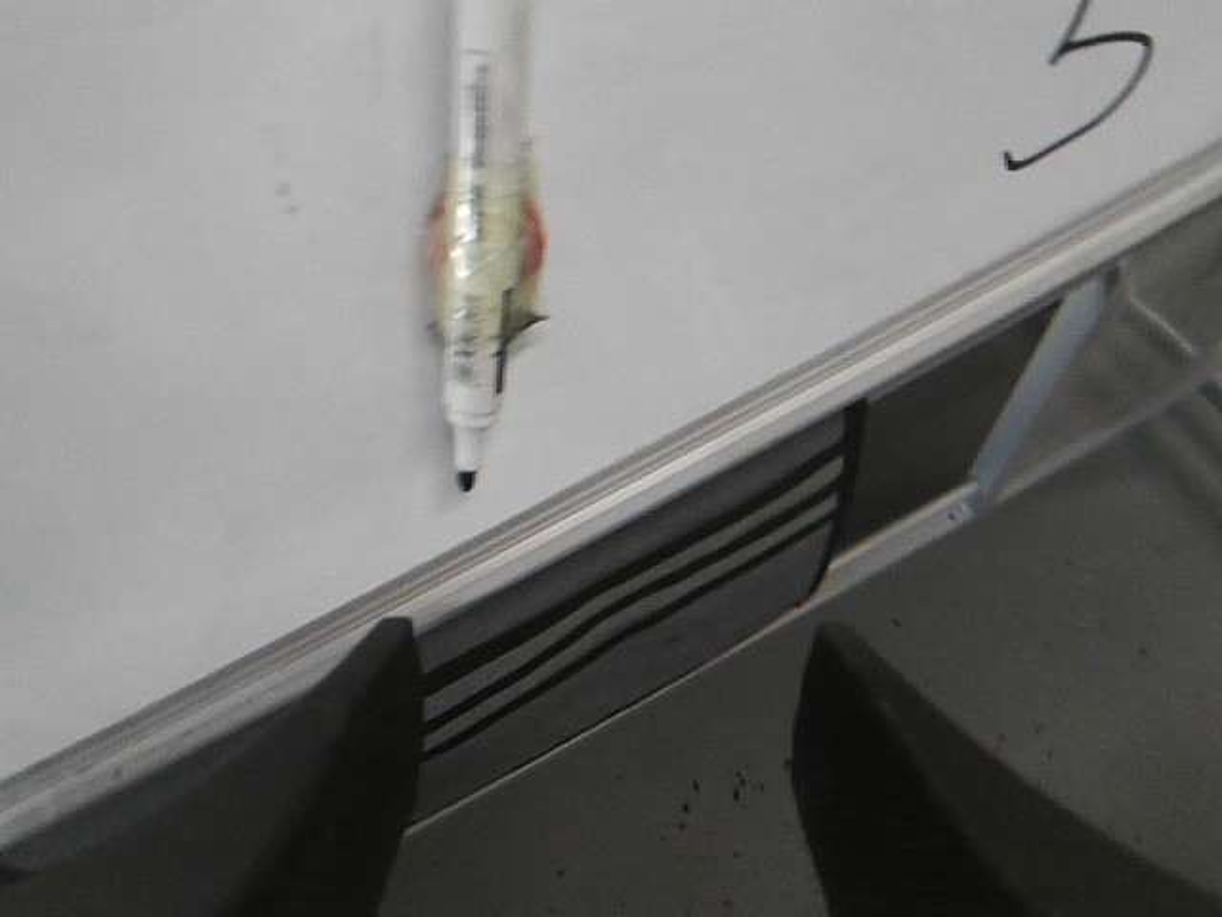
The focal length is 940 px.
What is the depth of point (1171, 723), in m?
1.005
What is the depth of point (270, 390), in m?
0.230
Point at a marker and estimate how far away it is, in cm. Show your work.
Location: (489, 170)
Edges: (443, 245), (526, 245)
Span in the image = 526 - 443 = 83 px
Real span ≈ 2.0 cm
Depth = focal length × real span / span in the image = 940 × 2.0 / 83 = 22.7 cm
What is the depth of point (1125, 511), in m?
1.114
